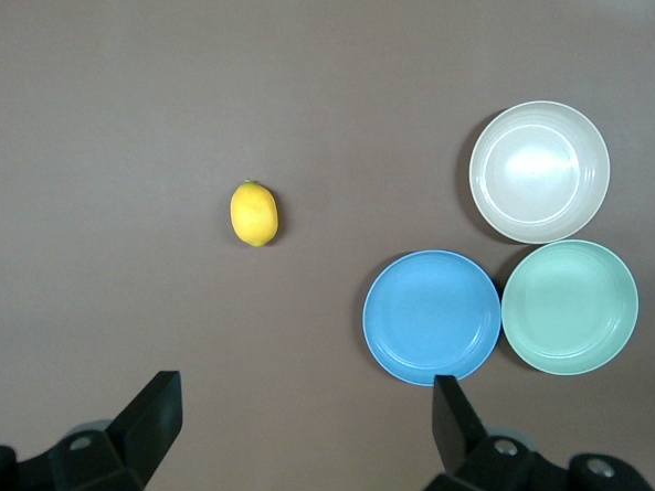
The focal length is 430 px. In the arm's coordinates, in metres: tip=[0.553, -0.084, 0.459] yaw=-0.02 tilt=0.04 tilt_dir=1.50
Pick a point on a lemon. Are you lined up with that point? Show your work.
Lemon: pixel (254, 210)
Spot straight below the gripper: (328, 262)
Gap right in the picture ≈ -0.094 m
Gap up in the picture ≈ 0.078 m
Picture right, in the arm's axes = (cos(yaw), sin(yaw)) = (cos(-0.02), sin(-0.02)) = (1.000, -0.020)
Picture up, in the arm's axes = (-sin(yaw), cos(yaw)) = (0.020, 1.000)
Move = gap right × picture right + gap up × picture up = -0.094 × (1.000, -0.020) + 0.078 × (0.020, 1.000) = (-0.092, 0.080) m
Target = tip + move = (0.553, -0.084) + (-0.092, 0.080) = (0.461, -0.004) m
Length of the move = √((-0.092)² + 0.080²) = 0.122 m
Lined up (within 0.02 m)? 0.122 ≥ 0.02, so no
